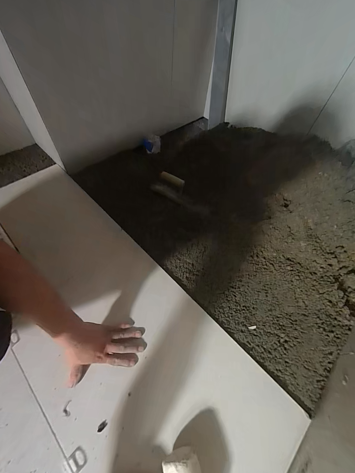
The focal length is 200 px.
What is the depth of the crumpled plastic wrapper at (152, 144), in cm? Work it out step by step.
Opposite edges: (152, 135), (152, 153)
Actual size ≈ 9.1 cm
Size in the image = 153 − 135 = 18 px
Depth = focal length × actual size ÷ size in the image = 200 × 9.1 ÷ 18 = 101.1 cm
